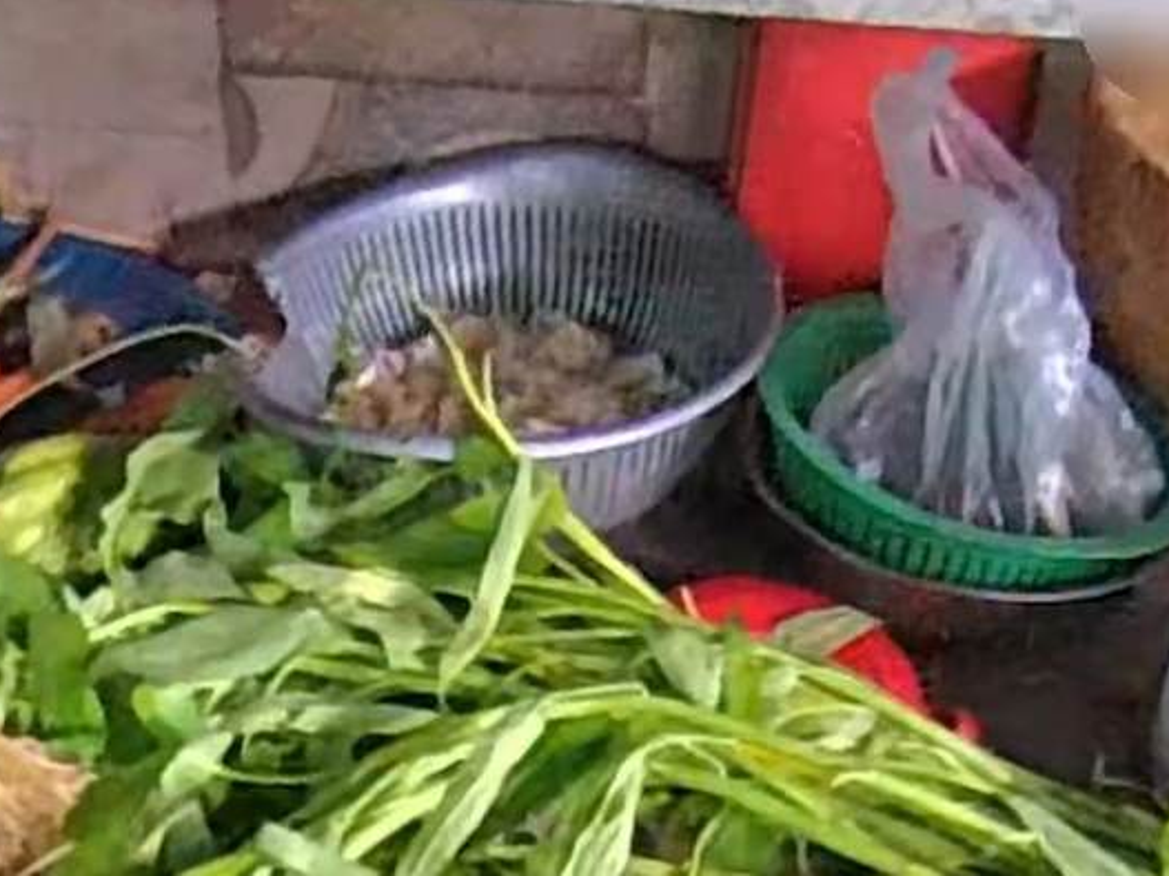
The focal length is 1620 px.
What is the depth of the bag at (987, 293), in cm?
74.7
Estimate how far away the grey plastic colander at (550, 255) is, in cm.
88.8
